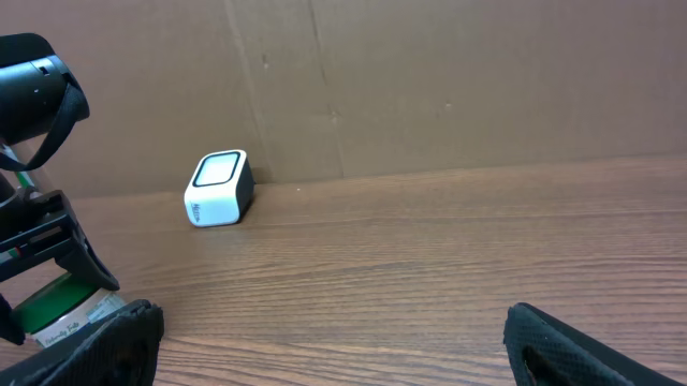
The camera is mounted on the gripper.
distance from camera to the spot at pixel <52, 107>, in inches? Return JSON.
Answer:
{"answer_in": 10.2}
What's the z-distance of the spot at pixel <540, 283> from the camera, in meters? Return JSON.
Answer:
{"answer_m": 0.339}
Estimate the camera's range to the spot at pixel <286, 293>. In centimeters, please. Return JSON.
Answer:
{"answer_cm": 39.3}
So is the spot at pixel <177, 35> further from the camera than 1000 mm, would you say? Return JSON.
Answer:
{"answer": false}
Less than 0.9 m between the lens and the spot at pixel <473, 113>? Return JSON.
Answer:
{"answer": true}
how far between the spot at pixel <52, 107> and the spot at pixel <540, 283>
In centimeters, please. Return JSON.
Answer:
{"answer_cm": 44.8}
